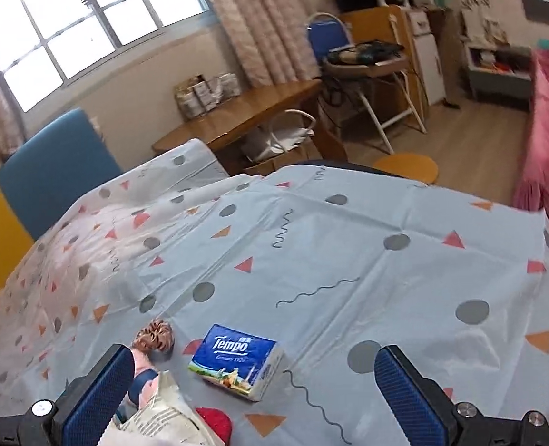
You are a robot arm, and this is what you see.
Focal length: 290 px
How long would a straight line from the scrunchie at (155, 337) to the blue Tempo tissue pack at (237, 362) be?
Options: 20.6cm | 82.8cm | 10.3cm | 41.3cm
10.3cm
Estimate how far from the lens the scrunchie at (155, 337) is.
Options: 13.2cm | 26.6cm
26.6cm
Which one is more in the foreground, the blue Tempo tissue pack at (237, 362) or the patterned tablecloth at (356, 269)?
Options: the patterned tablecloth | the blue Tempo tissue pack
the blue Tempo tissue pack
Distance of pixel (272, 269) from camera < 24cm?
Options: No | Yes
No
